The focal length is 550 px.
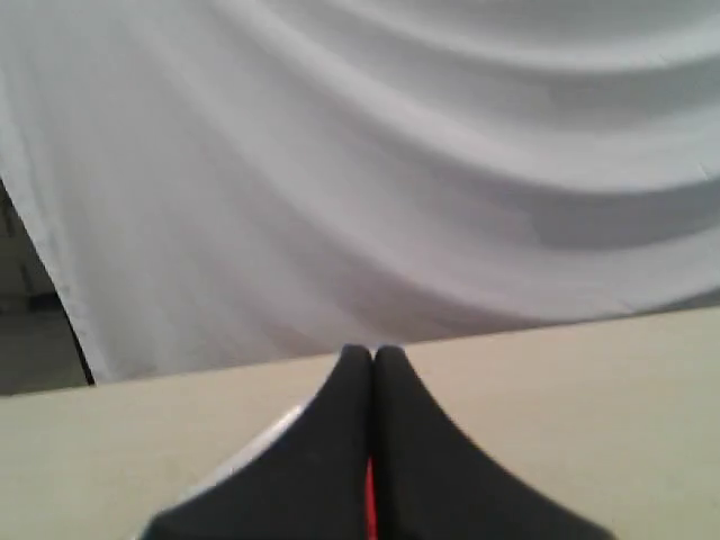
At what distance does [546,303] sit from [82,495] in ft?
2.184

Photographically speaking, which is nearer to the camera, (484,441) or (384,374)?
(384,374)

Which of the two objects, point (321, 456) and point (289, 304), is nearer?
point (321, 456)

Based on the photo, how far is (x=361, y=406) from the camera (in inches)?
3.54

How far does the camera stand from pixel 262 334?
870 millimetres

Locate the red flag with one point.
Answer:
[370,500]

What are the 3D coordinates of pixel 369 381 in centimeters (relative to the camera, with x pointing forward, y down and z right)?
(9.9, 2.4, 0.2)

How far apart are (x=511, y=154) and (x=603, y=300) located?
28.7 cm

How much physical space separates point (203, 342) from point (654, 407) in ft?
2.073

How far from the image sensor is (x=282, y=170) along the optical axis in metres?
0.785

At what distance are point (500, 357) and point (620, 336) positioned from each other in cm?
14.2

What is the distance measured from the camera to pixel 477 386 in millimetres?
602

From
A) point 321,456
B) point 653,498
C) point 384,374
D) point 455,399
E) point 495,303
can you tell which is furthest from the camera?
point 495,303

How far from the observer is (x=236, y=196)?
31.66 inches

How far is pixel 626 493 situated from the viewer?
1.368 feet

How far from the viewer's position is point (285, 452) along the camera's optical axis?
0.074m

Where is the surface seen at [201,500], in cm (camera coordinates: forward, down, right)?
(6.1, 2.7, -1.7)

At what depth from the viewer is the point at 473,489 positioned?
66mm

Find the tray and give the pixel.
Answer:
(271,432)
